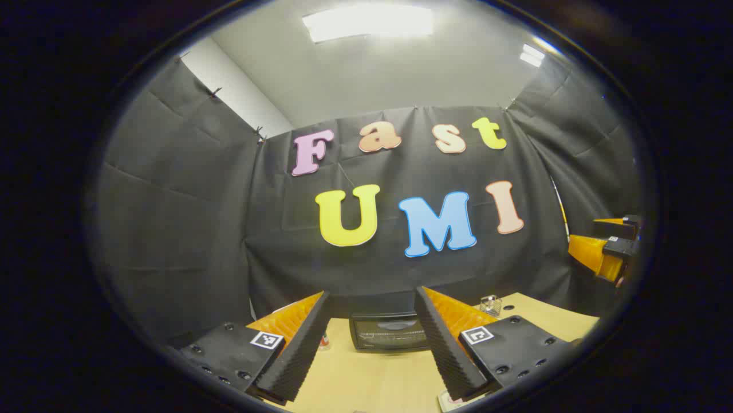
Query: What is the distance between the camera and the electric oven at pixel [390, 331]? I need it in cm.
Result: 45.7 cm.
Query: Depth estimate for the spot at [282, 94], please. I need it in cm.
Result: Roughly 246.6 cm.
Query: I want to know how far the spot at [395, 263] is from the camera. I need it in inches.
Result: That's 33.4 in.
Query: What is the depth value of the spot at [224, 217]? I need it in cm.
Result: 86.5 cm.
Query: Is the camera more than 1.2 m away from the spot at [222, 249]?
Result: No
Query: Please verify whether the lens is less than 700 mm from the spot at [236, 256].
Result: No
